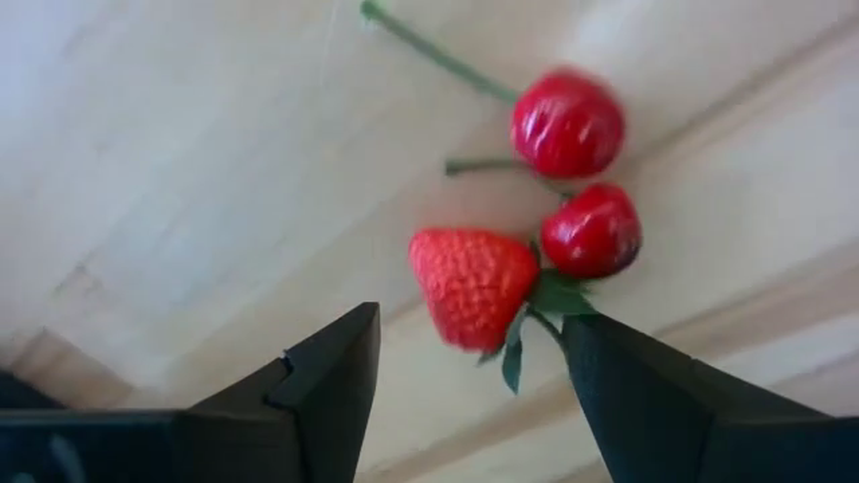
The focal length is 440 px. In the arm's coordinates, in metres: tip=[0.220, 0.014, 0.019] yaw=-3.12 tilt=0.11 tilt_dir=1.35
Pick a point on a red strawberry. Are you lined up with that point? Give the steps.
Red strawberry: pixel (467, 281)
Where the gripper would land: (473, 321)
Error right in the picture ≈ -0.003 m
Error up in the picture ≈ 0.013 m
Picture right, in the arm's axes = (cos(yaw), sin(yaw)) = (cos(-3.12), sin(-3.12)) = (-1.000, -0.022)
Picture up, in the arm's axes = (-sin(yaw), cos(yaw)) = (0.022, -1.000)
Move = error right · picture right + error up · picture up = -0.003 · (-1.000, -0.022) + 0.013 · (0.022, -1.000) = (0.003, -0.013) m
Goal = tip + move = (0.220, 0.014) + (0.003, -0.013) = (0.223, 0.001) m
Distance to move = √(0.003² + (-0.013)²) = 0.013 m
Lined up (within 0.02 m)? 0.013 < 0.02, so yes
